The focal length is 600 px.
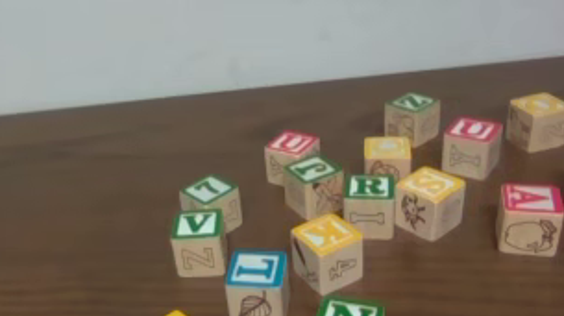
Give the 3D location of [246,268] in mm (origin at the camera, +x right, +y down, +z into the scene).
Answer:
(-20, 60, 327)

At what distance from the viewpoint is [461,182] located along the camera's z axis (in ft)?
1.273

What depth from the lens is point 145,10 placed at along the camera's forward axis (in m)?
0.579

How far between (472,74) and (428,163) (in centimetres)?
16.5

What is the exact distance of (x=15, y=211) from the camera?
17.66 inches

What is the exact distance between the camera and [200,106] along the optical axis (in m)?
0.593

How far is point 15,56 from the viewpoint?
0.593 meters

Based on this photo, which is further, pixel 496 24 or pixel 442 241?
pixel 496 24

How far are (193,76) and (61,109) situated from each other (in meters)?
0.149

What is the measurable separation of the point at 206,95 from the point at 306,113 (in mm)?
119

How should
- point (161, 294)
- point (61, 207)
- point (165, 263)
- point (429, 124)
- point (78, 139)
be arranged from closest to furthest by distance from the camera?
1. point (161, 294)
2. point (165, 263)
3. point (61, 207)
4. point (429, 124)
5. point (78, 139)

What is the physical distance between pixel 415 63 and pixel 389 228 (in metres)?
0.275

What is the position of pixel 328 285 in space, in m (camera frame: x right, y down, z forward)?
(0.025, 0.072, 0.347)

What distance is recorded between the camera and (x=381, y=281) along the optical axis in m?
0.358

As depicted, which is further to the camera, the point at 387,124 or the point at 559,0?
the point at 559,0

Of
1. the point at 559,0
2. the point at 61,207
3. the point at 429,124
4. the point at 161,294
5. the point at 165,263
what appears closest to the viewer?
the point at 161,294

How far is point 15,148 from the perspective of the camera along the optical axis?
0.550 metres

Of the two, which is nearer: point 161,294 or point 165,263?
point 161,294

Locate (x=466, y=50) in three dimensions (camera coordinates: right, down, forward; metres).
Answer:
(0.170, -0.100, 0.617)

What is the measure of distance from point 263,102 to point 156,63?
0.387ft

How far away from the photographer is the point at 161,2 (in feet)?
1.891

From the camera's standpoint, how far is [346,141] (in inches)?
19.96

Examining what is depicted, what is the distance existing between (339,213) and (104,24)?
0.319 meters
